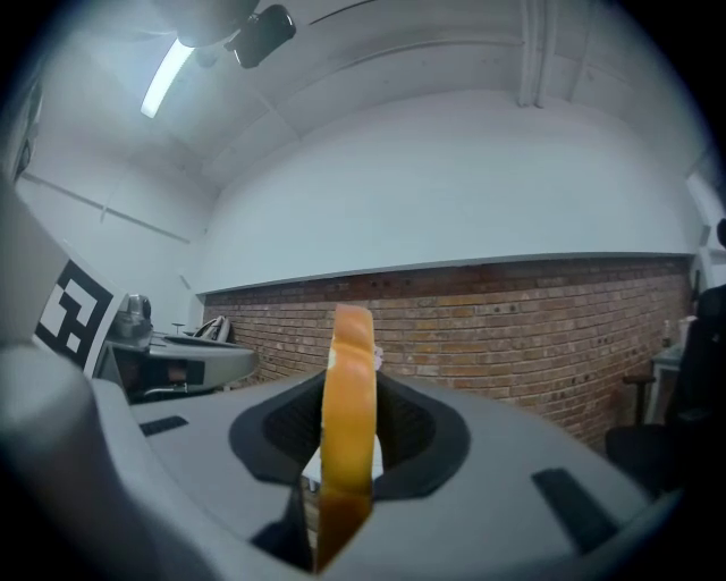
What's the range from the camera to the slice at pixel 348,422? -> 8 centimeters
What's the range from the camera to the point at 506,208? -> 64 centimeters
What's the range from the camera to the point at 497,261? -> 67 centimeters
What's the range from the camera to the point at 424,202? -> 80 centimeters
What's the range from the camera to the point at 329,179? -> 107 centimeters
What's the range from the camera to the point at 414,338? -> 83 centimeters
